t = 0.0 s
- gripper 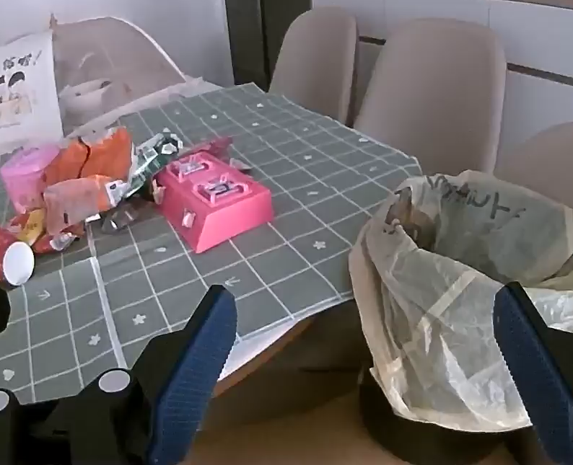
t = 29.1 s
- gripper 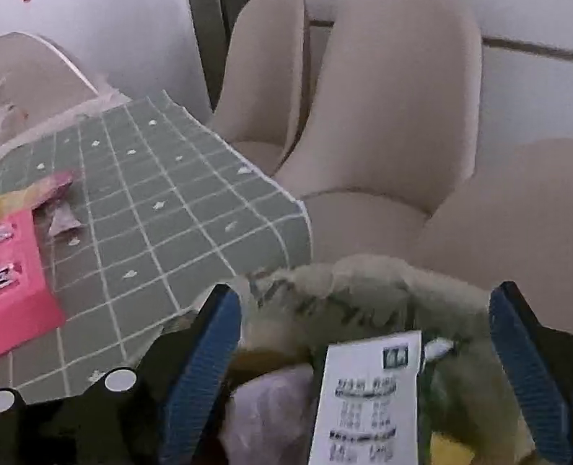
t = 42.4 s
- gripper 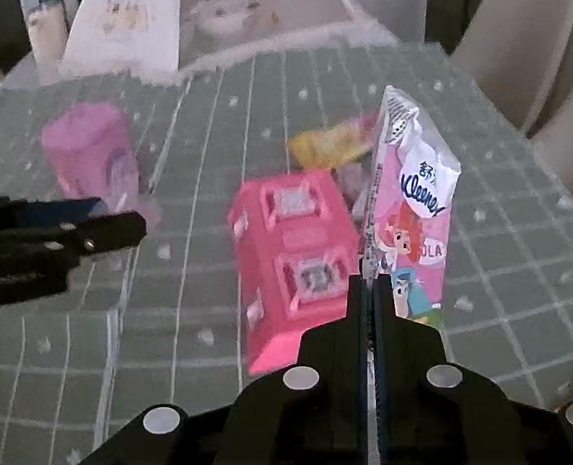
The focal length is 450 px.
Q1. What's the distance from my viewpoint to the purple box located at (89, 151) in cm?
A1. 39.7 centimeters

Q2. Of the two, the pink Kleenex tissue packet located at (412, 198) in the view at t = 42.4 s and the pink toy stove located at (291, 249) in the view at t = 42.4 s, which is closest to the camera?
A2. The pink Kleenex tissue packet

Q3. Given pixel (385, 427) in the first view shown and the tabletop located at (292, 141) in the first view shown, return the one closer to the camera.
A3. Pixel (385, 427) in the first view shown

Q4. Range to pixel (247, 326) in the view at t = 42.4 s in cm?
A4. 33.1 centimeters

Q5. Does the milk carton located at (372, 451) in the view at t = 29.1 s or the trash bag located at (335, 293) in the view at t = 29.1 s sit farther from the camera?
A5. The trash bag

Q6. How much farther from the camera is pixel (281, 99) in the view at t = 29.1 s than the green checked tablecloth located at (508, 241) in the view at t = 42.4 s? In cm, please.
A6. 78.9 centimeters

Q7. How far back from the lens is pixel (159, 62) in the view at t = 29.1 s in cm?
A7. 215.2 centimeters

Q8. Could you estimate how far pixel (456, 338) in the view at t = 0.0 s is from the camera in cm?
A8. 30.1 centimeters

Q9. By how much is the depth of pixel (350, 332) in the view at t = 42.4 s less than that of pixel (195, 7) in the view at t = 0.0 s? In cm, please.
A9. 209.9 centimeters

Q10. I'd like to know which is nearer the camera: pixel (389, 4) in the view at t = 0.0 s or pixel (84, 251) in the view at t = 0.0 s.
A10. Pixel (84, 251) in the view at t = 0.0 s

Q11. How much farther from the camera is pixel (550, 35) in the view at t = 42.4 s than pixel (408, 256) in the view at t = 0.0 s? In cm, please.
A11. 53.1 centimeters

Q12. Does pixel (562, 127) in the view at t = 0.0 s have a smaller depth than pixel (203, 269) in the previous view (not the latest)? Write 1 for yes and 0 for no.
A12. 0

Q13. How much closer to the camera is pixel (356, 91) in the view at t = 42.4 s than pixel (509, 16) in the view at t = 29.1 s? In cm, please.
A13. 13.4 centimeters

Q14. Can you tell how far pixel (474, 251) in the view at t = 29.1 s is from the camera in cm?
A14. 24.3 centimeters

